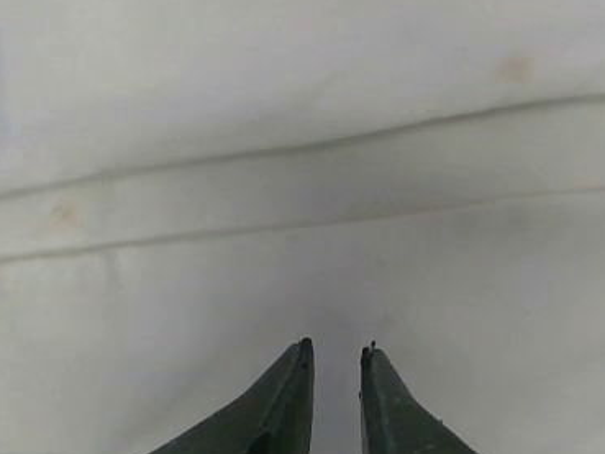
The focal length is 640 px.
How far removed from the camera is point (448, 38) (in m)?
0.175

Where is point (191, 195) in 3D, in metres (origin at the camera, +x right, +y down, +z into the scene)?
(-0.028, -0.008, 0.167)

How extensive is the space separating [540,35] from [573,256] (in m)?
0.067

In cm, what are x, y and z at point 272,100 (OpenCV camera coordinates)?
(-0.7, -3.2, 16.8)

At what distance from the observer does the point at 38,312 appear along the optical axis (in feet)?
0.535

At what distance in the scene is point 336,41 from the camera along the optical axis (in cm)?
16.9

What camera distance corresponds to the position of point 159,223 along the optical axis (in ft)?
0.545

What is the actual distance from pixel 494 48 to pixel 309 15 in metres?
0.053

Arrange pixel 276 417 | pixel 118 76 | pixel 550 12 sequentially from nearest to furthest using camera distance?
pixel 276 417
pixel 118 76
pixel 550 12

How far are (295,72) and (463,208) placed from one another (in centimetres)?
6.1

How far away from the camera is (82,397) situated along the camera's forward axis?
0.168 meters

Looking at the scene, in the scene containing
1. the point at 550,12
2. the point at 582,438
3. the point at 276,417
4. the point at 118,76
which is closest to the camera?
the point at 276,417

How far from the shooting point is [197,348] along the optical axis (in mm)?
173

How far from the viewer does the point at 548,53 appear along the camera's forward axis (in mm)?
182

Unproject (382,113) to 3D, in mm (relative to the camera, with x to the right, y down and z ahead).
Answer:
(22, -30, 174)

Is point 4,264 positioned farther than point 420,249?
No

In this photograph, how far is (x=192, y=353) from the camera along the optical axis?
0.568 feet

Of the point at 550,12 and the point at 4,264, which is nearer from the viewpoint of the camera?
the point at 4,264

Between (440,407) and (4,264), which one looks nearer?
(4,264)

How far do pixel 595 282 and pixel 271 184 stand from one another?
11.0 cm

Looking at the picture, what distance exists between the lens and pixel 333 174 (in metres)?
0.174
